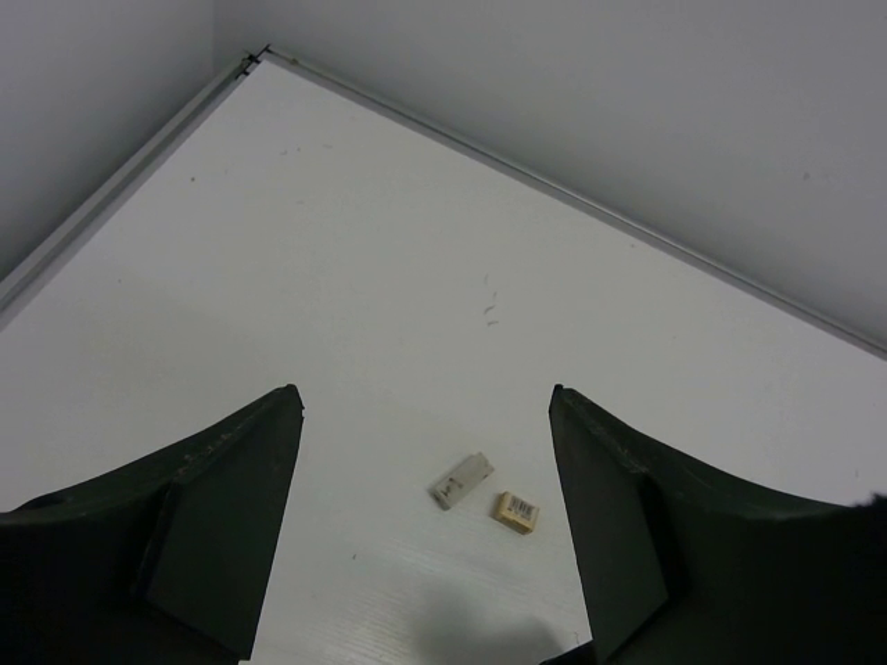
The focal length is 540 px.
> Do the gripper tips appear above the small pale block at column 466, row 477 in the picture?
Yes.
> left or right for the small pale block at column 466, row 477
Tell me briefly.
Right, that's it.
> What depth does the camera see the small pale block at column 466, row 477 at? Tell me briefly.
Looks like 446 mm.
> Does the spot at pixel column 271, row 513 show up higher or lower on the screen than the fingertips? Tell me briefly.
The spot at pixel column 271, row 513 is lower in the picture.
